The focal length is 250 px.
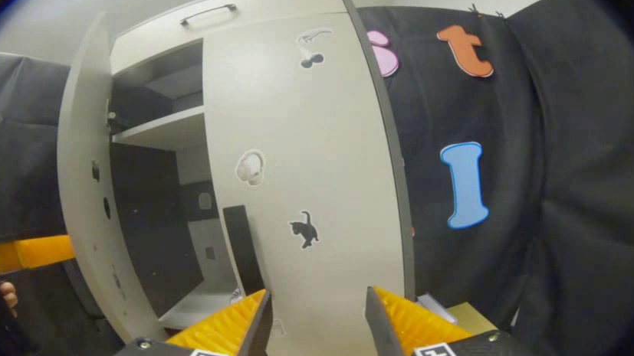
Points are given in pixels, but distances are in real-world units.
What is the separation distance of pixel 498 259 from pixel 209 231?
95.0cm

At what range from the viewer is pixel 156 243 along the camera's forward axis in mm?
465

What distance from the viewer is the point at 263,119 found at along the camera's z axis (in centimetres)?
33.3

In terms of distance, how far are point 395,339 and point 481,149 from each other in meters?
0.752

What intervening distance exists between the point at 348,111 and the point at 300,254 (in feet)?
0.779

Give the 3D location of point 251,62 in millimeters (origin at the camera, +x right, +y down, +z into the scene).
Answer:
(-100, -205, 335)

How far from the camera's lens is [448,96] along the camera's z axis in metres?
0.656

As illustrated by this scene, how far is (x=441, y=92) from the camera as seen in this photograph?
2.168 feet

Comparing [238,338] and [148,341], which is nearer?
[148,341]

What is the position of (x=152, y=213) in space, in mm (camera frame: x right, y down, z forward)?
(-384, 89, 479)

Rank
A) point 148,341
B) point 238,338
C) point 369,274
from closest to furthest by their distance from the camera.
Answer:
point 148,341 → point 238,338 → point 369,274

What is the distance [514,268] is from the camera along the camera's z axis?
0.629 meters

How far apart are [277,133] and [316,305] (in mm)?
297

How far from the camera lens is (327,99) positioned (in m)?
0.331

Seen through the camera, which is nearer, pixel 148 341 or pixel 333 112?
pixel 148 341

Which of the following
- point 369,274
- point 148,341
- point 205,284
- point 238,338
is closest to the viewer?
point 148,341

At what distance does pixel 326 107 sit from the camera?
331 millimetres

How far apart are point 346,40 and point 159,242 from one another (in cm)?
60.9

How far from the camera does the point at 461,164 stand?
0.647m

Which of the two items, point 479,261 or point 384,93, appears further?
point 479,261

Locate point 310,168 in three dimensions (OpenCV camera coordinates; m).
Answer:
(-0.009, -0.015, 0.330)

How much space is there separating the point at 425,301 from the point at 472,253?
0.307 m

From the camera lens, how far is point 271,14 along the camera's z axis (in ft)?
1.111
